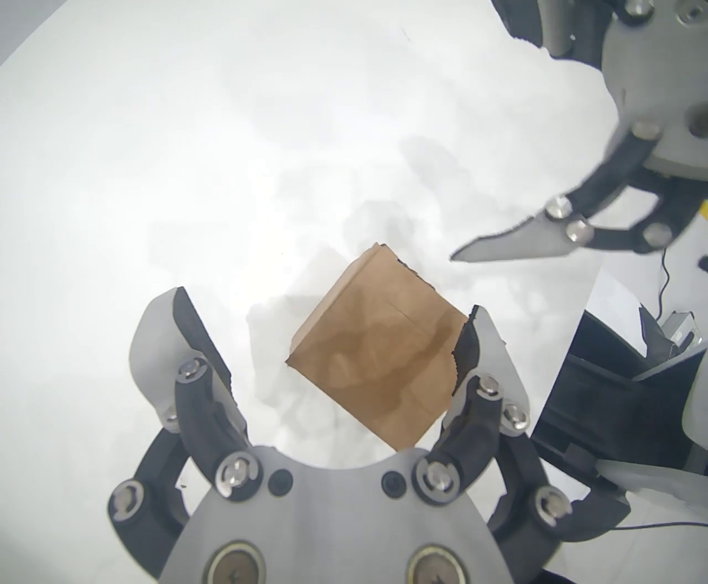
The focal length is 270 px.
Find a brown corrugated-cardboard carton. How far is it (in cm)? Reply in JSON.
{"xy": [377, 343], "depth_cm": 13.2}
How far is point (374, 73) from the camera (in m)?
0.245
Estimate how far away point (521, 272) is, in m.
0.251
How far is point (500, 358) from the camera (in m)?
0.091
